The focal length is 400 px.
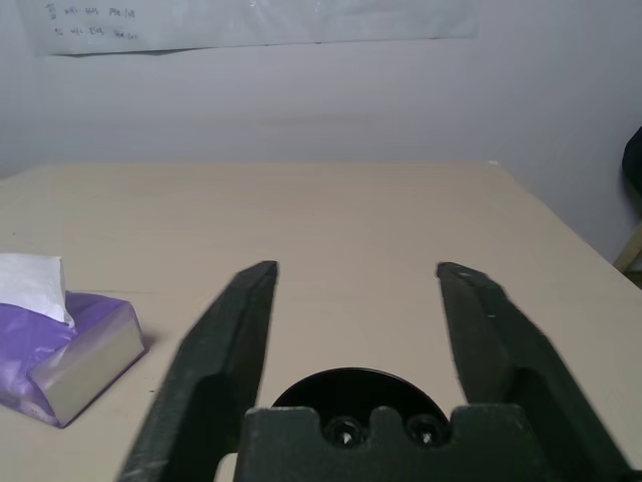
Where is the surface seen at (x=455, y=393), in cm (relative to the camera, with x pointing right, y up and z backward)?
(12.0, -13.3, -34.2)

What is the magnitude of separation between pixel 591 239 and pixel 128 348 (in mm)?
1618

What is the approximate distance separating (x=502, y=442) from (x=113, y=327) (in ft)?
1.181

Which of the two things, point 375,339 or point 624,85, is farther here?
point 624,85

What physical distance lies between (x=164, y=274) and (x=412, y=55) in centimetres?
103.2

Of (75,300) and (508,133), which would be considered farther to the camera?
(508,133)

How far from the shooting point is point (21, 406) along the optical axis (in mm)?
320

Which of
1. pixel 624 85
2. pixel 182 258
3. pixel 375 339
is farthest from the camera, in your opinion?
pixel 624 85

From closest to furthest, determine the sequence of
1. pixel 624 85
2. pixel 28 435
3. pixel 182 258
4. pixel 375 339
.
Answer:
pixel 28 435
pixel 375 339
pixel 182 258
pixel 624 85

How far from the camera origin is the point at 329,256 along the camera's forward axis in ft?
1.878

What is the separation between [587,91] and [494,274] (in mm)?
1065

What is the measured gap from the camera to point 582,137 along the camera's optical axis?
1305 mm

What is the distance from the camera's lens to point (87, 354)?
33.0cm

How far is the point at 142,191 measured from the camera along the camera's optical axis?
0.868m

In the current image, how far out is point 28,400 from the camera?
30.9cm

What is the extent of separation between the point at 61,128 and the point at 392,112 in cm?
117.3

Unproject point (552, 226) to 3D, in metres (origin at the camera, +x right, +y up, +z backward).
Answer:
(0.388, 0.021, -0.653)

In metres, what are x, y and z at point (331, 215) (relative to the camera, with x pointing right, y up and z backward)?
(0.026, 0.042, -0.710)

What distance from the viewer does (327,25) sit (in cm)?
117.4

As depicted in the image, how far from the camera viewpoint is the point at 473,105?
4.186 feet

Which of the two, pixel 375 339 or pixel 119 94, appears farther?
pixel 119 94

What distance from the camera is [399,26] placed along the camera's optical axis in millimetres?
1161

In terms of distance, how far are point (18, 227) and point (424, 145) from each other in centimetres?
114.9
